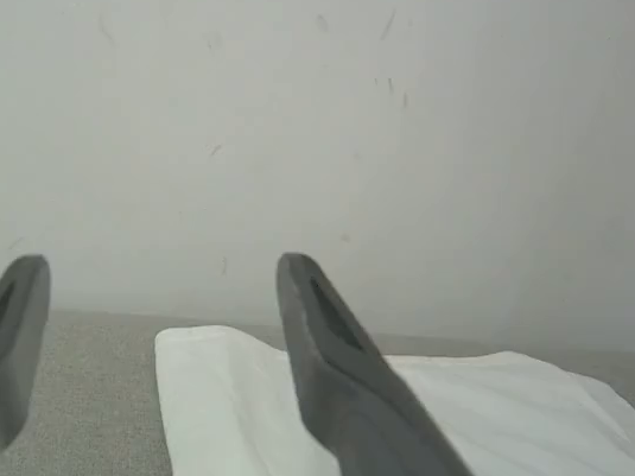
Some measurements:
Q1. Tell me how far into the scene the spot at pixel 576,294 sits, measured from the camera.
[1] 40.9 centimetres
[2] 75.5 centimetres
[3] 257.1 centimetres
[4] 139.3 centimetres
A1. 2

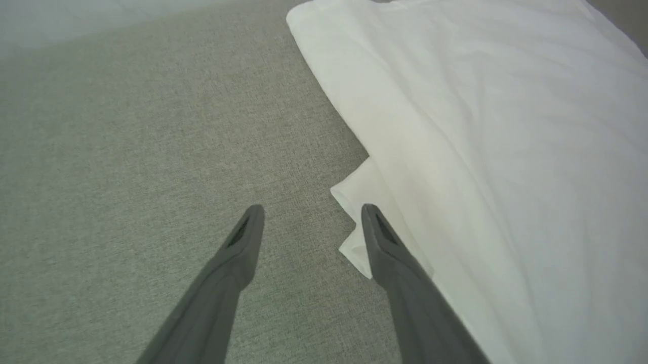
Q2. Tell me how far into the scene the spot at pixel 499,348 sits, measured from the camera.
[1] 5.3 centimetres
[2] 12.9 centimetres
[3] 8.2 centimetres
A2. 2

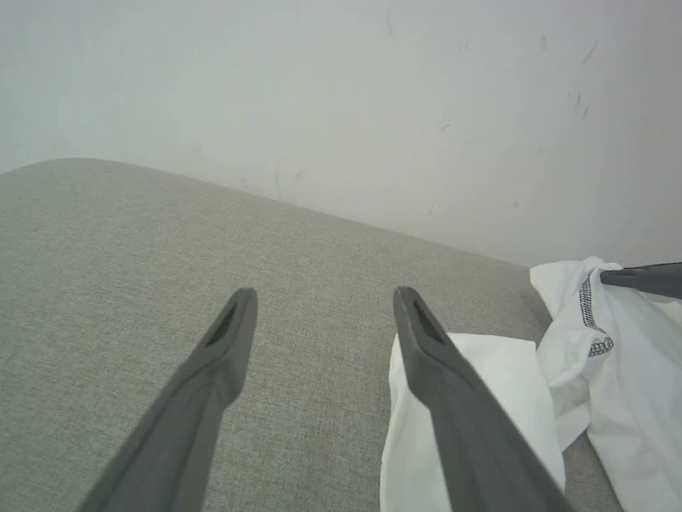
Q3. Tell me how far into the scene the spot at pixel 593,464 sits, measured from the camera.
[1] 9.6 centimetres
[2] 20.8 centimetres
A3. 2

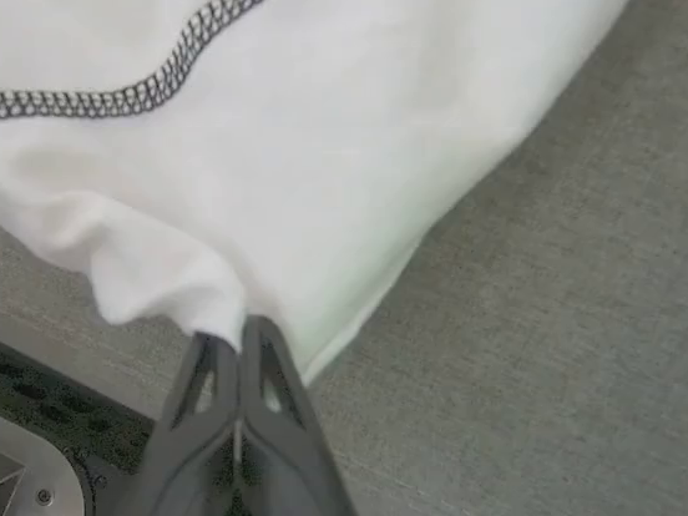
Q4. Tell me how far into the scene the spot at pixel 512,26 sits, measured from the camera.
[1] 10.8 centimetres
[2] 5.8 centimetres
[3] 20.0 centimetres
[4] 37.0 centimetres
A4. 1

